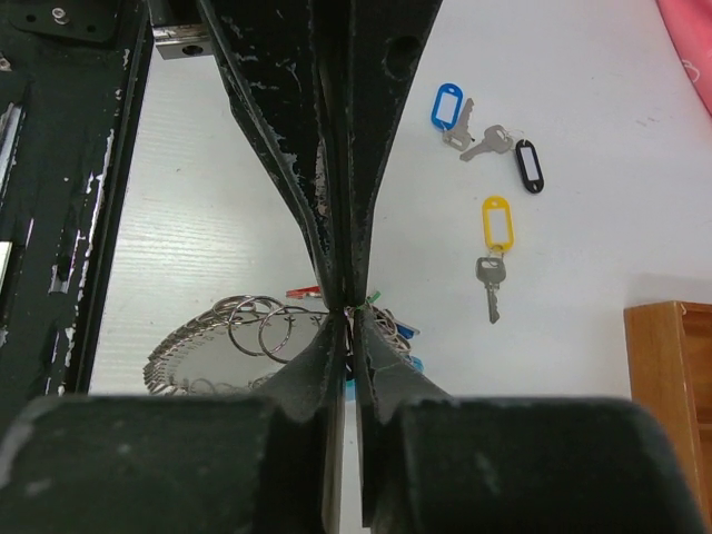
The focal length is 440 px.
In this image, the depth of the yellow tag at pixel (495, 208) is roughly 35.9 centimeters.
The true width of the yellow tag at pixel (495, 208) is 2.3 centimeters.
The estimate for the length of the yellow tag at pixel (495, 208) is 4.9 centimeters.
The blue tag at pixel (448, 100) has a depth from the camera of 37.4 centimeters.
